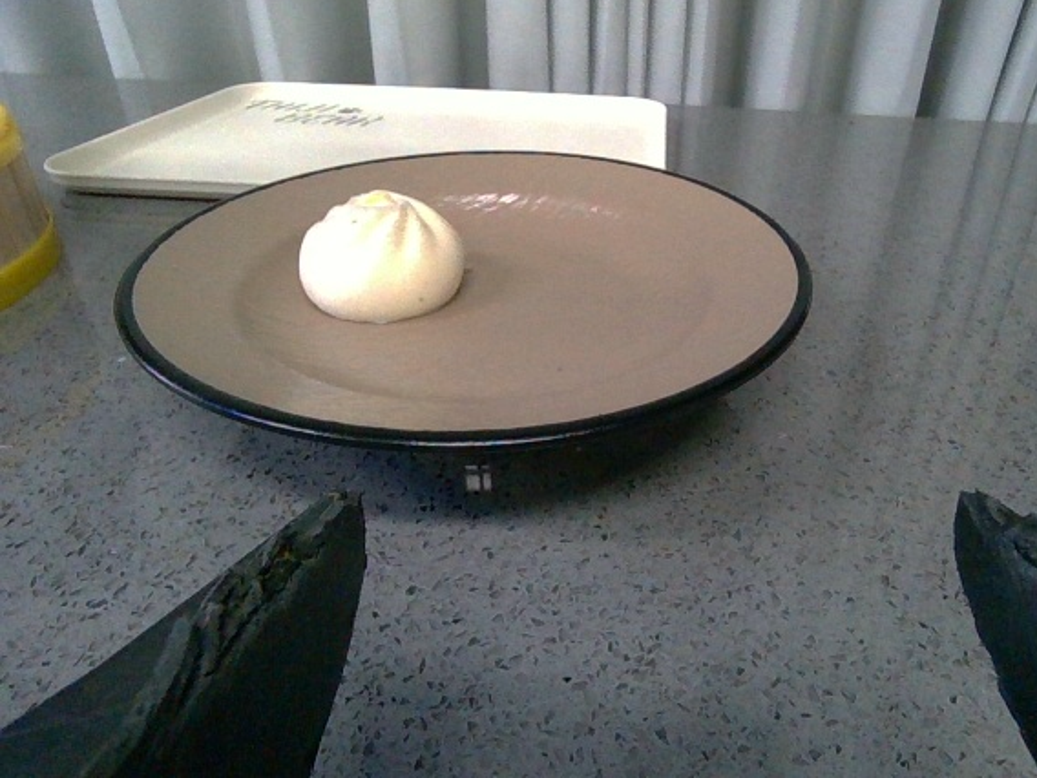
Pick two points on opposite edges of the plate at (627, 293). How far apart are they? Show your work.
Real span ≈ 20.2 cm
Edges: (117, 301), (809, 301)
Span in the image = 809 − 117 = 692 px
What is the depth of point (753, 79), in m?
0.680
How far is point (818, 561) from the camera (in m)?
0.194
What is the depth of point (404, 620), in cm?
17.6
